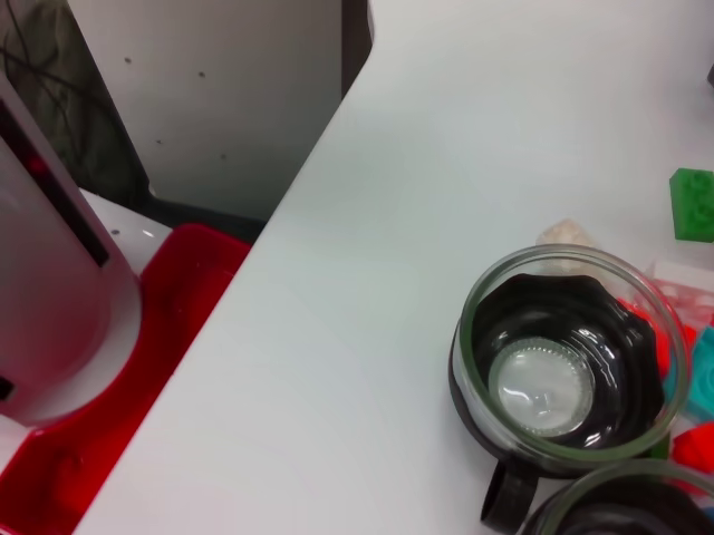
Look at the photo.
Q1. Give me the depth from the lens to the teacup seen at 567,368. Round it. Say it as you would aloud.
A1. ten inches

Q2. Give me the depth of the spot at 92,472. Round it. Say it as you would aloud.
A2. twenty-eight inches

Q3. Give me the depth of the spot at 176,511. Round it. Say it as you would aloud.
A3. ten inches

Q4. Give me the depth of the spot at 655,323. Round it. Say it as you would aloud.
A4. nine inches

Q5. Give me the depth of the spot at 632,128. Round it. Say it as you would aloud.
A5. thirteen inches

